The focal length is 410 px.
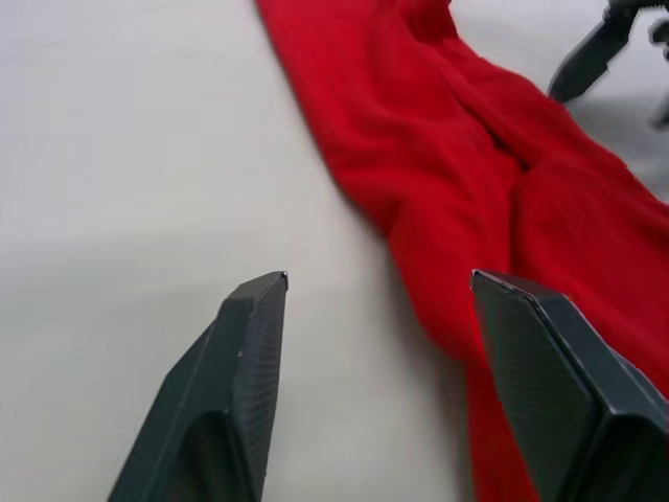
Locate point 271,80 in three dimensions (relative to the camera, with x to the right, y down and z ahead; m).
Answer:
(-0.037, -0.099, 0.239)

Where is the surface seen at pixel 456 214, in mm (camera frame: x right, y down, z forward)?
(44, -13, 151)

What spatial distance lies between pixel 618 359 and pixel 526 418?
0.062 feet

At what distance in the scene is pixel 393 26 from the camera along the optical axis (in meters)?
0.234

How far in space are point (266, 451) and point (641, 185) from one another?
21.2cm

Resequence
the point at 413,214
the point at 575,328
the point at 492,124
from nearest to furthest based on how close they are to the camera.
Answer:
the point at 575,328
the point at 413,214
the point at 492,124

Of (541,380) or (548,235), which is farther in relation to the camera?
(548,235)

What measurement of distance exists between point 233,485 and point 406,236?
10.1cm

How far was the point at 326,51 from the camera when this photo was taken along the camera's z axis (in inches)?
8.62

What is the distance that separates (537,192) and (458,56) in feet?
0.401

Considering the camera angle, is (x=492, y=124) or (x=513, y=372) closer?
(x=513, y=372)

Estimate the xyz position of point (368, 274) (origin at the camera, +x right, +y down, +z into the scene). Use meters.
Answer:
(0.014, 0.010, 0.170)

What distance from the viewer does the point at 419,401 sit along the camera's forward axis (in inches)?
5.18

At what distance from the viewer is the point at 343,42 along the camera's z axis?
0.739 feet

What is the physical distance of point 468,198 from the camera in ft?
0.521

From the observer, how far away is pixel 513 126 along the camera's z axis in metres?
0.214

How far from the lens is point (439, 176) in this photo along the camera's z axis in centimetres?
16.7

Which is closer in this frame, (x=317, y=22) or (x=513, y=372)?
(x=513, y=372)

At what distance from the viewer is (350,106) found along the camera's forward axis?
0.632 feet

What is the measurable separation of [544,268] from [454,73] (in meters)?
0.131

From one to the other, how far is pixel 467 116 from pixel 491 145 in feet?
0.068

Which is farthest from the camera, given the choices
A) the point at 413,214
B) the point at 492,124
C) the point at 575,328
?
the point at 492,124

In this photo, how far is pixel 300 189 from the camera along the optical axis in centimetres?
19.5
